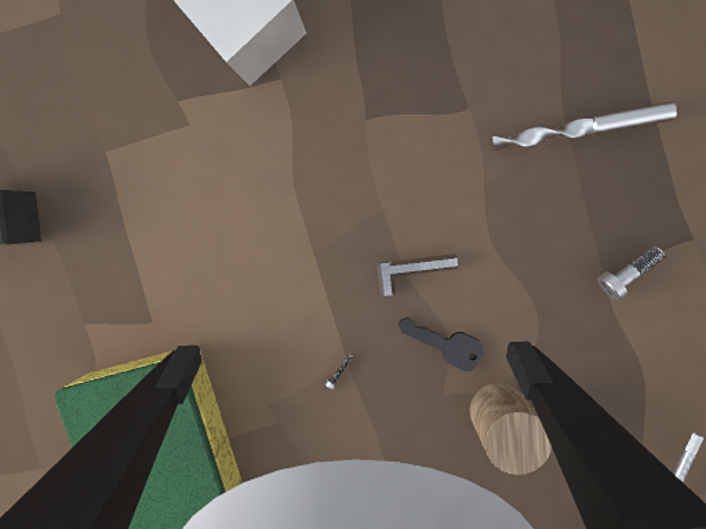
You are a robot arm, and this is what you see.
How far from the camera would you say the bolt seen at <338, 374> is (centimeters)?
Approx. 25.6 centimeters
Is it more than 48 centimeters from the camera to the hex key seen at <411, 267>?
Nope
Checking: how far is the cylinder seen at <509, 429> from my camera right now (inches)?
Approx. 8.7 inches
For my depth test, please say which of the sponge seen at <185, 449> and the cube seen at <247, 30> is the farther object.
The sponge
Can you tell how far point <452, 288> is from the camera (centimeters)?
Approx. 25.2 centimeters
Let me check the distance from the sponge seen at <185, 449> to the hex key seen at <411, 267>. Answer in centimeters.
Approx. 14.7 centimeters
